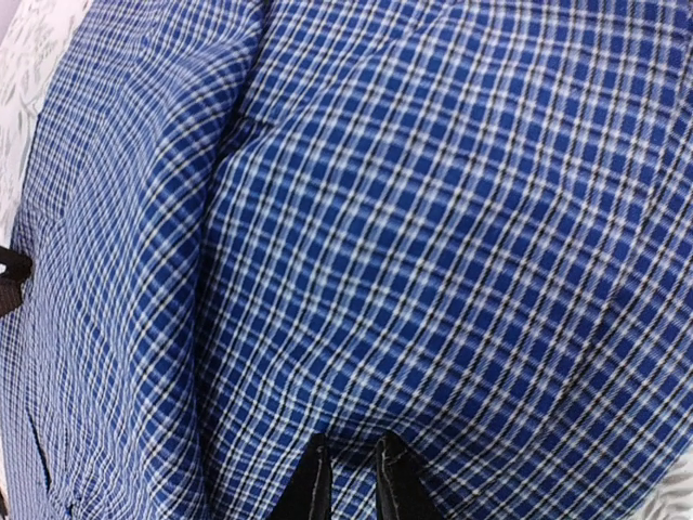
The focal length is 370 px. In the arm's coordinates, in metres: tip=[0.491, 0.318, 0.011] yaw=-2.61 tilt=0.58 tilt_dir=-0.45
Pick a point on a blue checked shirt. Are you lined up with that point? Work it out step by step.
Blue checked shirt: pixel (352, 221)
Going straight down, the gripper lands at: (353, 447)
Error right in the picture ≈ 0.003 m
Error up in the picture ≈ 0.061 m
Picture right, in the arm's axes = (cos(yaw), sin(yaw)) = (cos(-2.61), sin(-2.61)) = (-0.862, -0.507)
Picture up, in the arm's axes = (-sin(yaw), cos(yaw)) = (0.507, -0.862)
Move = error right × picture right + error up × picture up = 0.003 × (-0.862, -0.507) + 0.061 × (0.507, -0.862) = (0.028, -0.054) m
Target = tip + move = (0.491, 0.318) + (0.028, -0.054) = (0.519, 0.264) m
Length of the move = √(0.028² + (-0.054)²) = 0.061 m
Lined up (within 0.02 m)? 0.061 ≥ 0.02, so no
